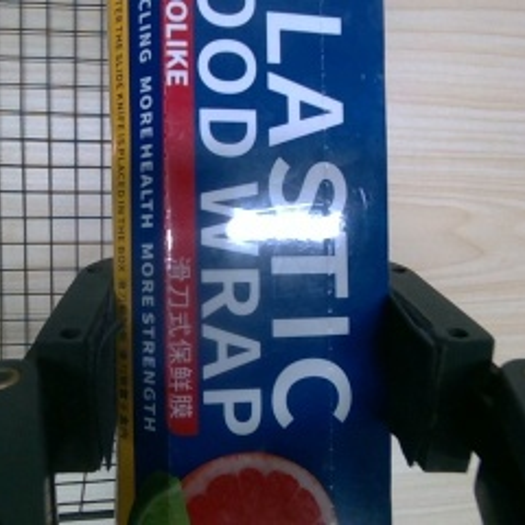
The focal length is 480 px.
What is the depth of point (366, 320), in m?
0.08
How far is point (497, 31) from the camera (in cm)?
25.8
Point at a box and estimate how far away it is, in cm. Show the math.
Location: (250, 200)
Opposite edges: (116, 263), (385, 259)
Apparent span = √((385 - 116)² + (263 - 259)²) = 269 px
True span ≈ 4.8 cm
Depth = focal length · true span / apparent span = 480 · 4.8 / 269 = 8.6 cm
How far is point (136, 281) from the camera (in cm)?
8.1
